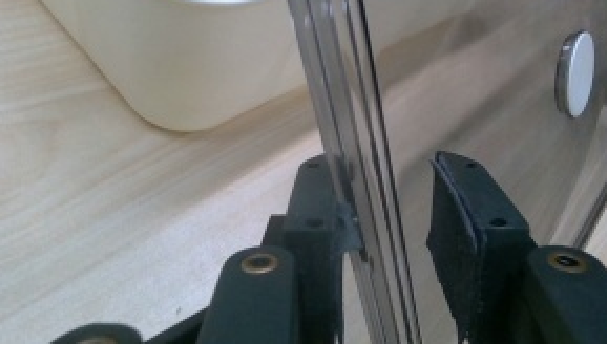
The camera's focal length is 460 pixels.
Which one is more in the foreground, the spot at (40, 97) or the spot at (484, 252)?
The spot at (484, 252).

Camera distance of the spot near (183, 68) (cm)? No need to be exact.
17 centimetres.

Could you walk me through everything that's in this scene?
Dark gripper jaws reach in from the bottom, on either side of a transparent panel seen nearly edge-on. Through and beside the panel there is a pale wood-grain surface, with the rounded corner of a cream-colored object at the top. A white round disc with a shiny rim sits on the panel at the upper right.

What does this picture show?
A dark two-jaw gripper is positioned around the edge of a clear panel above a light wood-grain surface.

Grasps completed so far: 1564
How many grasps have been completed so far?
1564 grasps.

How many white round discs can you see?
One.

